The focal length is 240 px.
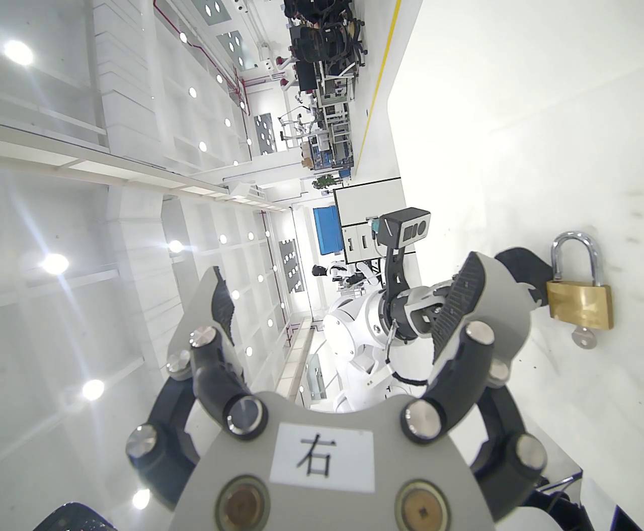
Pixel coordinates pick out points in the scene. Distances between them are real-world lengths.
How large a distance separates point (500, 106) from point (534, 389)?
0.339 meters

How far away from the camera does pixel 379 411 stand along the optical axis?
6.8 centimetres

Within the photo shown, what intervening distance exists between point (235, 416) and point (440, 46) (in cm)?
48.0

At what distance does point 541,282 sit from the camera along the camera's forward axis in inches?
9.05

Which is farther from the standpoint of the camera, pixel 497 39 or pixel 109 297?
pixel 109 297

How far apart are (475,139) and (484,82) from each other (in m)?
0.066

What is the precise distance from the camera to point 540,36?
18.3cm

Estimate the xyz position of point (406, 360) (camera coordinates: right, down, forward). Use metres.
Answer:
(1.215, 1.511, 3.242)

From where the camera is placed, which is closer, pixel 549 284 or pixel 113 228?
pixel 549 284

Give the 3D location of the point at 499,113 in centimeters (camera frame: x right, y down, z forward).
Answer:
(20.3, -15.3, 25.4)

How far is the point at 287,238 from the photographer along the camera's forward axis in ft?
25.013

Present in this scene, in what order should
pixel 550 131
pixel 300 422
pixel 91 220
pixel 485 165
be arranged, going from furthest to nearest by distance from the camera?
pixel 91 220, pixel 485 165, pixel 550 131, pixel 300 422

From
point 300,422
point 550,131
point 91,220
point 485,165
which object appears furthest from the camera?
point 91,220

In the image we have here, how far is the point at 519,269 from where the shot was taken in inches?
9.90

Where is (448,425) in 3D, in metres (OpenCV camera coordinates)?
(0.037, 0.050, 0.065)

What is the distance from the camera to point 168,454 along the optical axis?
0.069 meters

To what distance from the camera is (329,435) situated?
63 millimetres

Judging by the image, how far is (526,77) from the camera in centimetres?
20.9

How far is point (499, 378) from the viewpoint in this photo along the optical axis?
0.078 metres

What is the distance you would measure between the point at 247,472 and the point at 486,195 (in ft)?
1.211

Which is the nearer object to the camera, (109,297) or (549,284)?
(549,284)

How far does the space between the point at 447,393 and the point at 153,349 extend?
433.5 cm

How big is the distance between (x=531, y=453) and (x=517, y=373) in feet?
1.076
